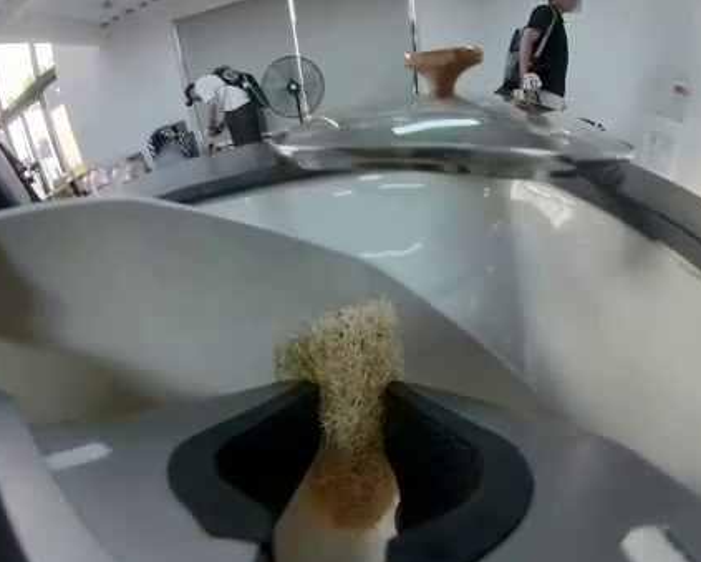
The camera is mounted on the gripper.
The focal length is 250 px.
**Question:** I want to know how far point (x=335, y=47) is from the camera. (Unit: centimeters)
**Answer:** 246.5

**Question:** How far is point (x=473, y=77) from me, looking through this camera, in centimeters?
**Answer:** 268.0

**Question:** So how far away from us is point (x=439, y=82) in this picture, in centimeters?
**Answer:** 16.5

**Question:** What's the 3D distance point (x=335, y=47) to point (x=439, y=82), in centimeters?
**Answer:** 369.5

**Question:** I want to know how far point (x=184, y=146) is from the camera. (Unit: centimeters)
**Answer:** 261.9

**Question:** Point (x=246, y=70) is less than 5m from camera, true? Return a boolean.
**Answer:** True

